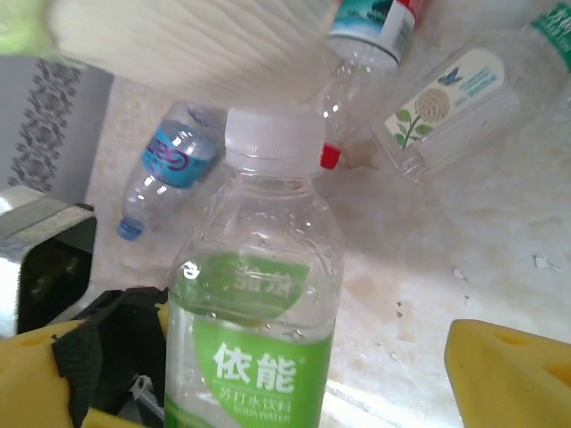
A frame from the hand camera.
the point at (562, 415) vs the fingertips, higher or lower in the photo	Lower.
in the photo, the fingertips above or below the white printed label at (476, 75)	Below.
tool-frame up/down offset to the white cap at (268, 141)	1.3 inches up.
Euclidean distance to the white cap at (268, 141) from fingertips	2.3 inches.
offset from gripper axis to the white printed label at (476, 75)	5.0 inches to the right, then 1.2 inches up.
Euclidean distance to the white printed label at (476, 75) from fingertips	8.7 inches.
